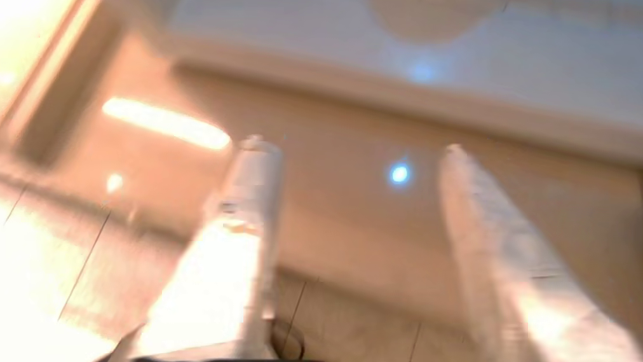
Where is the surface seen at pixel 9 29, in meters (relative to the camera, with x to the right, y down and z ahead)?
(-0.280, -0.136, 0.372)

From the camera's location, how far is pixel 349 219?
27.3cm

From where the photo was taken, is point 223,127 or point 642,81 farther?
point 223,127

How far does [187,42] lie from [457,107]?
190mm

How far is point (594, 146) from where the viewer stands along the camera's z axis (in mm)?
239

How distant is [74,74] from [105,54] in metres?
0.031

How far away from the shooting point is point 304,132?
29.8 cm

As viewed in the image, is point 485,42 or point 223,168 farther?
point 223,168

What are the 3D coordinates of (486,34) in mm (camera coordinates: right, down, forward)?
(97, -86, 241)

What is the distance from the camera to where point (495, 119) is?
0.819ft

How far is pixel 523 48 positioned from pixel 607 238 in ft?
0.410

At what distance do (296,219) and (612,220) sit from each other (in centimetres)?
19.8

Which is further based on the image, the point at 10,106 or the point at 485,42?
the point at 10,106

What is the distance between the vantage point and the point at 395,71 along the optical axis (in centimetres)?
24.4

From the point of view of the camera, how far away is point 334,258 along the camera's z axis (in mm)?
266

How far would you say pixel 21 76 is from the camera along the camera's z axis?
0.346 metres

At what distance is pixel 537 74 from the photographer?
8.99 inches

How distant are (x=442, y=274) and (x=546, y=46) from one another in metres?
0.146

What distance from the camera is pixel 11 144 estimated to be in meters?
0.309

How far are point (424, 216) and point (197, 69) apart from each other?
211 mm

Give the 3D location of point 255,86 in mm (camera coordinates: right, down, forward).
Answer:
(-51, -72, 317)
